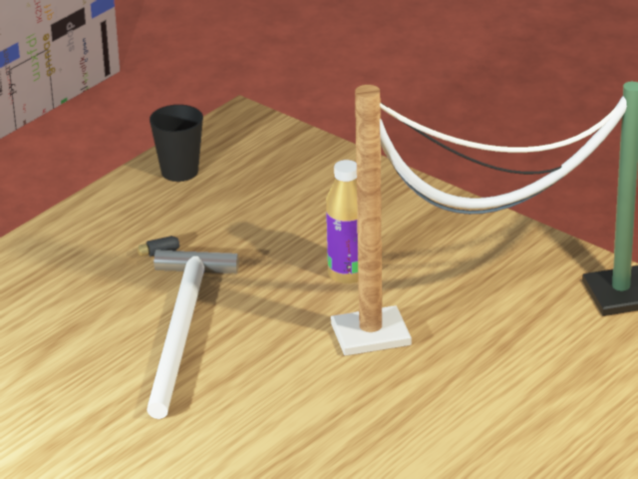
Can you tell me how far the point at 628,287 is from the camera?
10.092 feet

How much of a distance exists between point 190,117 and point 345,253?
37.8 centimetres

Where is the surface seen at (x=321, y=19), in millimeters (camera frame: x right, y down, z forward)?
(5, -481, 5186)

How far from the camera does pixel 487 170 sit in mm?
4661

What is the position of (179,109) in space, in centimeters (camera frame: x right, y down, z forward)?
(-19.6, -18.4, 334.8)

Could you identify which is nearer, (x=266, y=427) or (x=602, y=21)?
(x=266, y=427)

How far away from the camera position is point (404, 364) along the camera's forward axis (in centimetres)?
297.8

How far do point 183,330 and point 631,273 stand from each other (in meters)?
0.593

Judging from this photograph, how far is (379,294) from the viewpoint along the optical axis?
2.984m

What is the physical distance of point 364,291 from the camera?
2.978m

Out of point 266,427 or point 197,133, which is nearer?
point 266,427

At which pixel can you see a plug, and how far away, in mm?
(159,245), 3180 mm

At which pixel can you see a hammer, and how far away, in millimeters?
[182, 313], 3037 millimeters

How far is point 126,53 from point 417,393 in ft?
7.530

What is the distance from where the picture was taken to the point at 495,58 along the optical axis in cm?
502.6

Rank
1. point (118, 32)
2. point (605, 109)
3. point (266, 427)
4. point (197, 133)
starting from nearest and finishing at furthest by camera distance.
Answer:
point (266, 427)
point (197, 133)
point (605, 109)
point (118, 32)

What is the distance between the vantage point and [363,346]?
117.83 inches

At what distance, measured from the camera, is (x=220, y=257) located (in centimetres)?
314.0

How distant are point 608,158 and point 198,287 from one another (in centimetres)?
175.9
